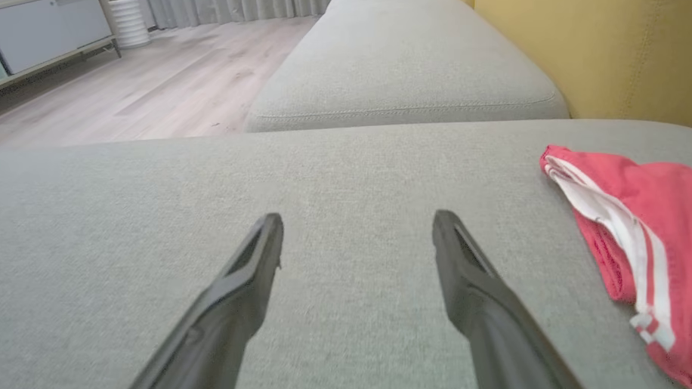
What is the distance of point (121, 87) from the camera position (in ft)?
6.844

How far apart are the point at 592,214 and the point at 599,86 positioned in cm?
40.4

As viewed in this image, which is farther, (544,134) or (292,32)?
(292,32)

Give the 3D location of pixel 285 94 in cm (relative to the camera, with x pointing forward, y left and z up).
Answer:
(64.8, 10.6, 17.5)

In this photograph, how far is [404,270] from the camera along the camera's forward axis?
0.780ft

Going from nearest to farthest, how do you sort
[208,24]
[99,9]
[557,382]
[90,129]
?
[557,382]
[90,129]
[99,9]
[208,24]

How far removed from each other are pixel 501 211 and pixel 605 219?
0.066 meters

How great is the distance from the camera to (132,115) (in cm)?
169.6

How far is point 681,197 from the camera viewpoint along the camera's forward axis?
0.730 feet

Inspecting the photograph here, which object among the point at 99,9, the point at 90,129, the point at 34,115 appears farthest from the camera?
the point at 99,9

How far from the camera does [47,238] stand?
305 millimetres

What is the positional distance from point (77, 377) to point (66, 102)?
2.326 meters

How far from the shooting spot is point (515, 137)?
0.384 metres

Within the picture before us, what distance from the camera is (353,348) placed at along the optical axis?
20.0cm

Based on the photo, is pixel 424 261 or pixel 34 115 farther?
pixel 34 115

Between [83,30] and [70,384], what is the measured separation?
9.855 ft

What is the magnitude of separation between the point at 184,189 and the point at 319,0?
3.612 metres

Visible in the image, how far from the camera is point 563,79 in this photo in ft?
2.076

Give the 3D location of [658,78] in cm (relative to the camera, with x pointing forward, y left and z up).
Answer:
(47.3, -41.3, 15.3)

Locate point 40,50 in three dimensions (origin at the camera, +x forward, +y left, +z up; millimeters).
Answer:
(2131, 1783, 838)

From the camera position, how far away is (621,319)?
0.198 meters

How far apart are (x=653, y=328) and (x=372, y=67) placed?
1.924ft

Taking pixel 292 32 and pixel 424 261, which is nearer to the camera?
pixel 424 261
